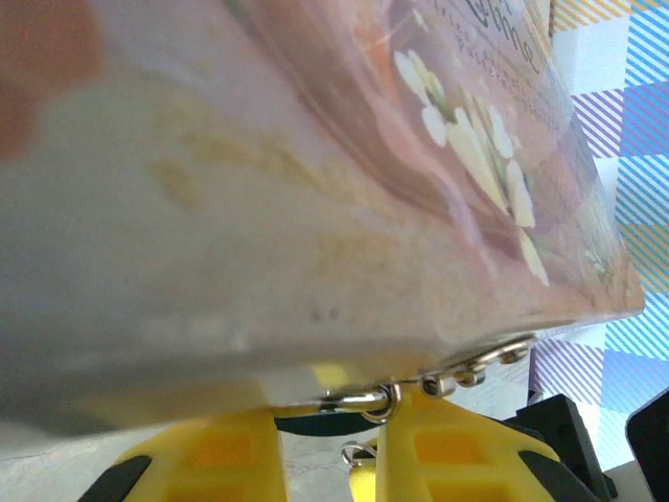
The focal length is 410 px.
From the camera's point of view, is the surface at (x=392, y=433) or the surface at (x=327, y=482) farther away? The surface at (x=327, y=482).
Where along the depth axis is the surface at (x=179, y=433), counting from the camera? 7.0 cm.
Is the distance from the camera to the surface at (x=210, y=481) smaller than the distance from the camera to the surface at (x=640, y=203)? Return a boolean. True
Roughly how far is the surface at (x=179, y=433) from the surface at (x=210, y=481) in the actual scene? 1.4 cm.
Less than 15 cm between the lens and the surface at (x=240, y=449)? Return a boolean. True
